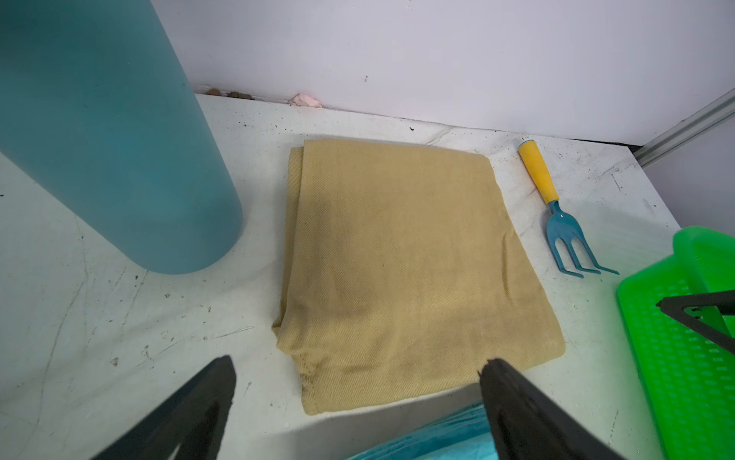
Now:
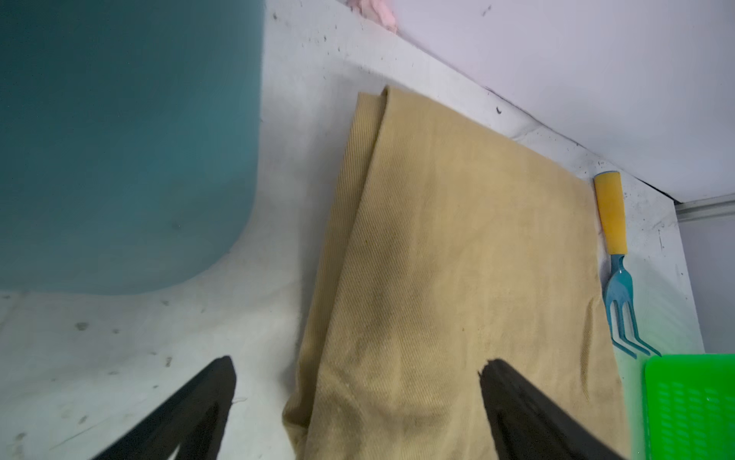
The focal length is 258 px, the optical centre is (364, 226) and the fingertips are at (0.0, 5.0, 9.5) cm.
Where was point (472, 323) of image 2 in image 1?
[392, 261]
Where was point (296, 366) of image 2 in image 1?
[278, 304]
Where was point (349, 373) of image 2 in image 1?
[303, 292]
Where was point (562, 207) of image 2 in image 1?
[461, 176]
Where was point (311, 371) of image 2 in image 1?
[284, 301]
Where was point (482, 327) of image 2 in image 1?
[402, 263]
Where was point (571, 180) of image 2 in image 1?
[465, 157]
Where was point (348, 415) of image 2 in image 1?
[302, 310]
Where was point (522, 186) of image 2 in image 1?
[421, 170]
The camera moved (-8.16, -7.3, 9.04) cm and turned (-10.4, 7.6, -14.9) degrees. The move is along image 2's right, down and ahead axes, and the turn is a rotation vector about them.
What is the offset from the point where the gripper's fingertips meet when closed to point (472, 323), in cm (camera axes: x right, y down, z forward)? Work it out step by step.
In image 1: (392, 261)
Lens distortion: small
Without the rotation = (392, 261) rotated by (10.4, -7.6, 14.9) degrees = (354, 216)
Parallax in x = 354 - 472 = -118 px
Pixels from centre = 354 - 364 = -10 px
Depth = (focal length × move right - pixels from centre × move ahead) / parallax = (258 × (-8.16) - (-10) × 9.04) / (-118) = (-2105.28 - (-90.4)) / (-118) = -2014.88 / (-118) = 17.1 cm
Right of the camera ≈ 7.2 cm
Down from the camera ≈ 6.0 cm
Offset = (right, down, depth) - fingertips = (7.2, 6.0, 17.1) - (0.0, 5.0, 9.5) = (7.2, 1.0, 7.6) cm
Would the fingertips close on that exact spot? no
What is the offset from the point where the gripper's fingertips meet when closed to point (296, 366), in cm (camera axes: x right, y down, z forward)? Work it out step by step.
In image 1: (278, 304)
Lens distortion: small
Without the rotation = (278, 304) rotated by (10.4, -7.6, 14.9) degrees = (230, 229)
Parallax in y = 229 - 366 = -137 px
Pixels from centre = 229 - 226 = 3 px
Depth = (focal length × move down - pixels from centre × move ahead) / parallax = (258 × (-7.3) - 3 × 9.04) / (-137) = (-1883.4 - 27.12) / (-137) = -1910.52 / (-137) = 13.9 cm
Right of the camera ≈ -3.7 cm
Down from the camera ≈ 7.0 cm
Offset = (right, down, depth) - fingertips = (-3.7, 7.0, 13.9) - (0.0, 5.0, 9.5) = (-3.7, 2.0, 4.4) cm
Would the fingertips close on that exact spot? no
